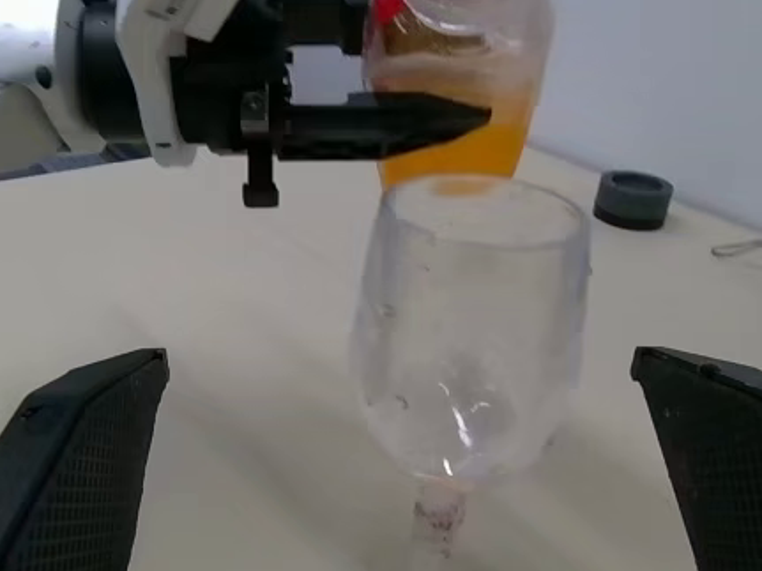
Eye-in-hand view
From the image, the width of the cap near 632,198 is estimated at 6 cm.
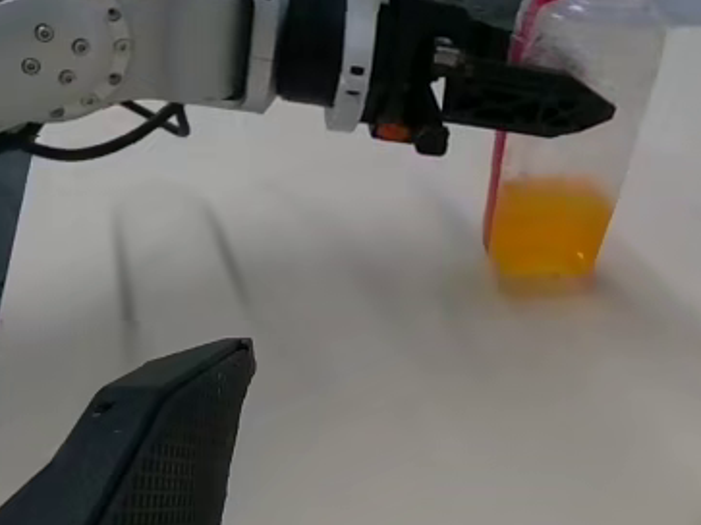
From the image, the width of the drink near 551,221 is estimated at 6 cm.
